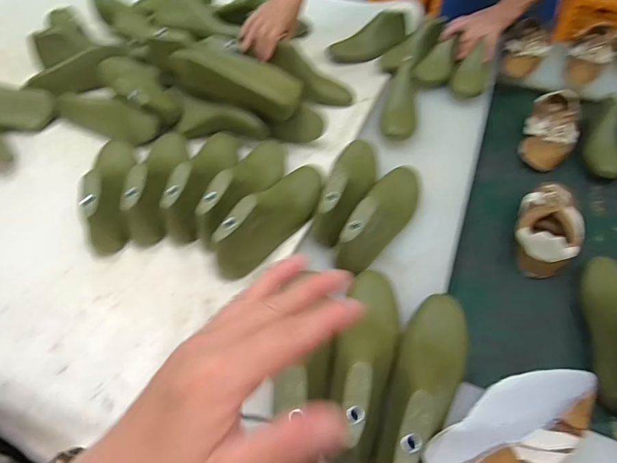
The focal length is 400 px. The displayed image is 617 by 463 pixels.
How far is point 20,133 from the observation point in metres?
0.815

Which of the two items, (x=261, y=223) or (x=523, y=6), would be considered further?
(x=523, y=6)

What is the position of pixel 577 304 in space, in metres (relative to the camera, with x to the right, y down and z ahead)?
(0.420, 0.113, 0.609)

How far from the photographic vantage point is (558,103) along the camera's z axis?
2.849 feet

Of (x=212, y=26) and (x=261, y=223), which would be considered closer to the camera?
(x=261, y=223)

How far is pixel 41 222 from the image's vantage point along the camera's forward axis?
675mm

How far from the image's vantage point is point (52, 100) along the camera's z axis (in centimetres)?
84.1

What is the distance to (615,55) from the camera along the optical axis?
101.1 cm

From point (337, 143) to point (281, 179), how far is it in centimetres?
16.8

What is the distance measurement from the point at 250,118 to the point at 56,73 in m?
0.467

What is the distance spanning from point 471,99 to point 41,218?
0.900m

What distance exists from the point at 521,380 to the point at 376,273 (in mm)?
214

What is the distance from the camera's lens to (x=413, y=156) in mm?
812

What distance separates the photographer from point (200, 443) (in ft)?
0.522

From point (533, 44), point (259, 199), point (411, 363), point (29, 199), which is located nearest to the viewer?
point (411, 363)

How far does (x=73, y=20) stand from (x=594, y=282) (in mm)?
1257

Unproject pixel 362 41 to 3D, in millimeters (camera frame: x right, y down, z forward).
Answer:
(139, -478, 1007)

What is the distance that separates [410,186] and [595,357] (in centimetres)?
35.1

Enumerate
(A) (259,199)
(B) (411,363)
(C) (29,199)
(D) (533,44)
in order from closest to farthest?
(B) (411,363) → (A) (259,199) → (C) (29,199) → (D) (533,44)

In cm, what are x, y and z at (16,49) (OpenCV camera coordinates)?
(-76.3, -47.7, 108.2)

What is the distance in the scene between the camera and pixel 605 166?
0.807m

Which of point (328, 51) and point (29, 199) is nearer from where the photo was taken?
point (29, 199)

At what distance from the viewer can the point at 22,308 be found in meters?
0.573
